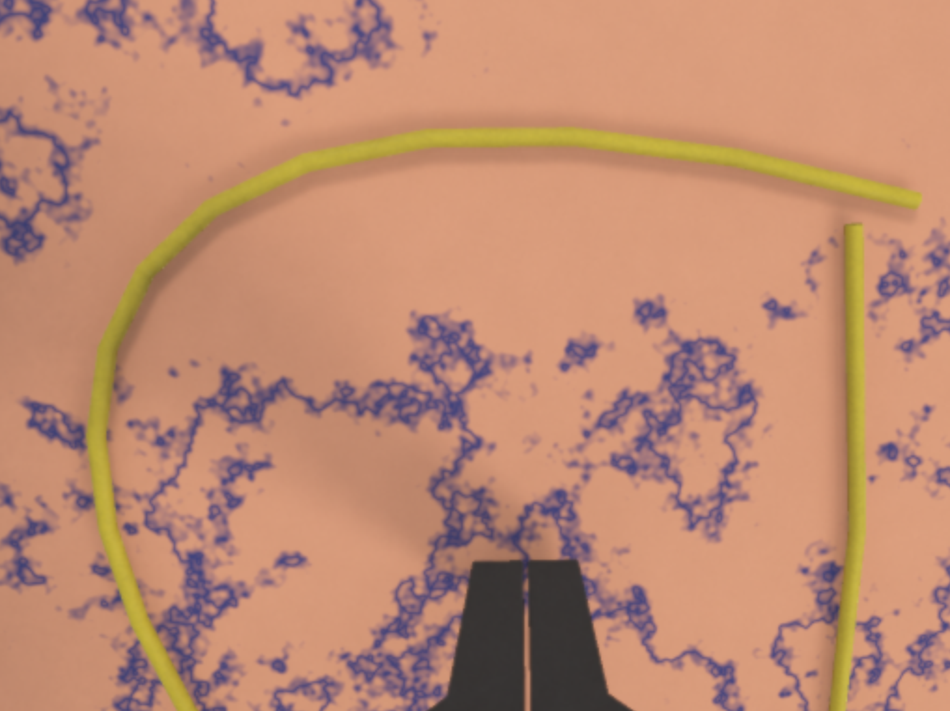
(1) How far does the hand need to go straight ahead to be even with the surface at column 708, row 515 in cm?
Solution: 0.7
(2) Project the fingertip-to-surface at column 21, row 167 vector onto the approach axis: how long is it in cm?
Solution: 0.6
(3) Please say whether the surface at column 21, row 167 lies to the right of the robot's hand.
Solution: nope
(4) Along the tool's pointing axis, how far past the tip is the surface at column 657, row 282 in cm?
Solution: 1.0
(5) Tell me whether the surface at column 657, row 282 sits left of the fingers.
Solution: nope
(6) What's the lateral misalignment of the surface at column 708, row 515 relative to the jaws in cm? Count right as positive.
Solution: 3.5
(7) To aim the TCP right at the surface at column 21, row 167, is that up or down in the image?
Solution: up
(8) In the wrist image, what vertical offset does the surface at column 708, row 515 have from the end effector's pointing axis in cm? Positive means up.
Solution: 1.0
